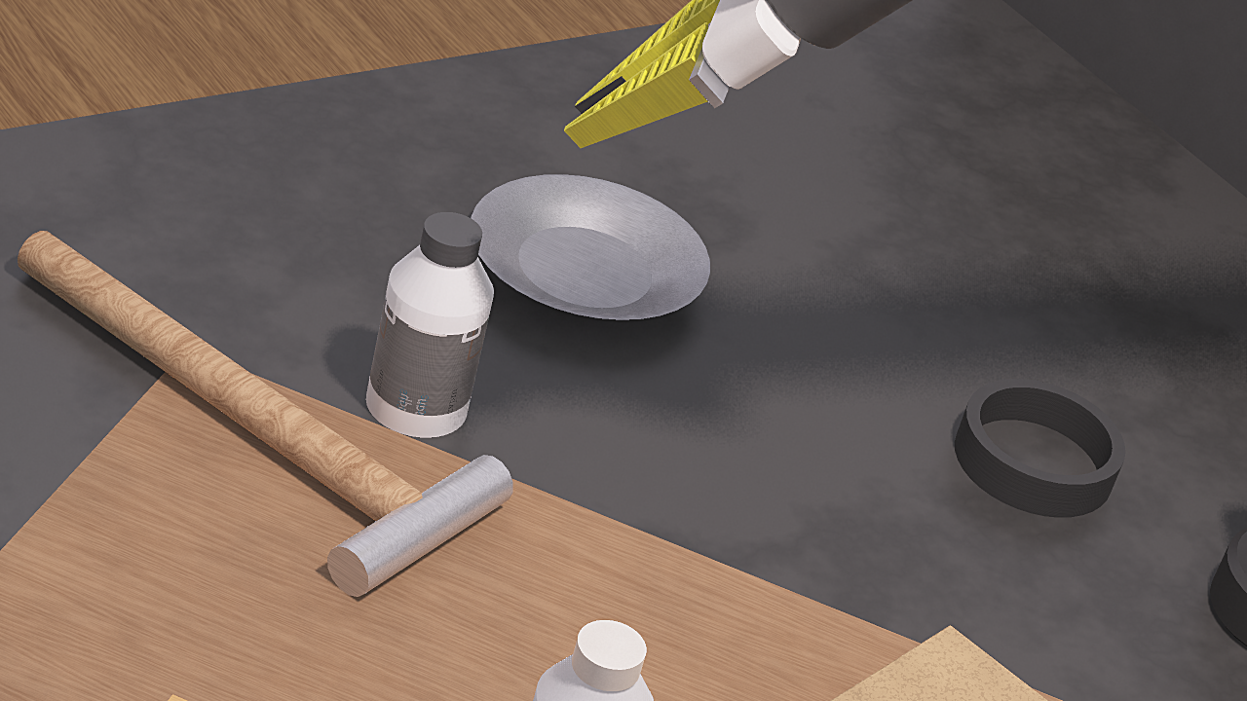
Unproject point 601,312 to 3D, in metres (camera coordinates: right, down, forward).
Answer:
(-0.012, -0.022, 1.491)

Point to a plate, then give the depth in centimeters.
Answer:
(590, 246), 155.6 centimeters

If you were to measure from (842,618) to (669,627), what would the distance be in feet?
0.308

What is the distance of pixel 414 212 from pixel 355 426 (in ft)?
0.681

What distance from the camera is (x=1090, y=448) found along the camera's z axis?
1.499 m

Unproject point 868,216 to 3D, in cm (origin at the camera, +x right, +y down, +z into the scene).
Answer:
(15.3, -8.4, 165.4)

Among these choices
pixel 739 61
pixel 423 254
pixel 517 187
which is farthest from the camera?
pixel 517 187

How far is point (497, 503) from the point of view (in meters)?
1.342

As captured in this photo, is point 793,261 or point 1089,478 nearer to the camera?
point 1089,478

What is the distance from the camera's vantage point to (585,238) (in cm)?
156.3

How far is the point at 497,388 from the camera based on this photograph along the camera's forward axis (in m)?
1.437

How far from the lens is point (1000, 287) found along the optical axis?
1621 mm

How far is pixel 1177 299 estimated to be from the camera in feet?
5.423

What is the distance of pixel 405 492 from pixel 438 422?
8.2cm

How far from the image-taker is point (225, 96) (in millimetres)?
1609

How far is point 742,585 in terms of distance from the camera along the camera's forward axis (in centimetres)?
135.0

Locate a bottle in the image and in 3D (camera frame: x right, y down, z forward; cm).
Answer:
(432, 331), at (-9.7, -1.0, 134.9)

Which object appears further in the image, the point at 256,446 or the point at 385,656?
the point at 256,446

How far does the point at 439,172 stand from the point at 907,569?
397 mm
